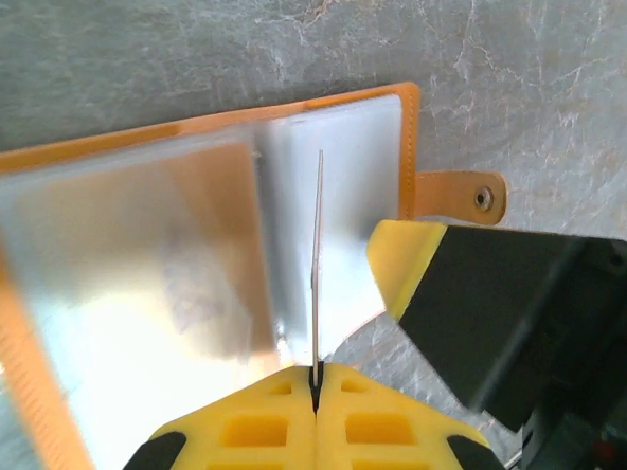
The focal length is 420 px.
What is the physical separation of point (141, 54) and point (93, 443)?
0.12 metres

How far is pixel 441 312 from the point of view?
12.8 cm

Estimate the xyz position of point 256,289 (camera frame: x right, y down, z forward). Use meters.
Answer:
(-0.021, 0.020, 0.152)

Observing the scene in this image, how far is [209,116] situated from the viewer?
0.12m

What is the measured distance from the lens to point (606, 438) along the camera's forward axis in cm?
10.2

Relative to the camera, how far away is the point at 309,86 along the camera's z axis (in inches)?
5.59

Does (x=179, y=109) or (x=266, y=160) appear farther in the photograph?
(x=266, y=160)

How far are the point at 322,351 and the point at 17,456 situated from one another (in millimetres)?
112

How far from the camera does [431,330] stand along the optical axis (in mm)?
129

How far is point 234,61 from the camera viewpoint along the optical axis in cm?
12.3

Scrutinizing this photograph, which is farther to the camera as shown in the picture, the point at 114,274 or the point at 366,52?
the point at 366,52

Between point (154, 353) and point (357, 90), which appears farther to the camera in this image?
point (357, 90)

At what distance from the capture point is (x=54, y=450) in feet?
0.40

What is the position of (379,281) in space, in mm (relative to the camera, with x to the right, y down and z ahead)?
(24, 17, 151)

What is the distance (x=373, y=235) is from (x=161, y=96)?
95 mm

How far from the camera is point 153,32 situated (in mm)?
106

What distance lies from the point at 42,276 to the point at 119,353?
0.110ft

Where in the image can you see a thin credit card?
(315, 312)
